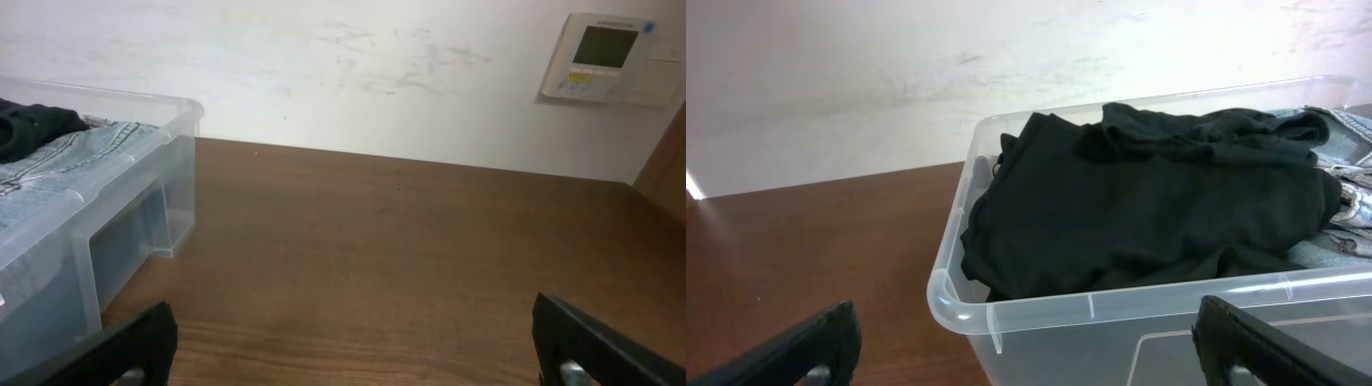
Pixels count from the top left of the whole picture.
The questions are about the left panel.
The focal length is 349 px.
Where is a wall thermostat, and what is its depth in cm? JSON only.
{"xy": [605, 56], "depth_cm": 53.1}
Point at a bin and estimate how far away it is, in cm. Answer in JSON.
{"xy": [162, 193], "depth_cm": 30.3}
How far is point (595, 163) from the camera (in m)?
0.635
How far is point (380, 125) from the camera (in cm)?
60.8
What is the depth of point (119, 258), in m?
0.286
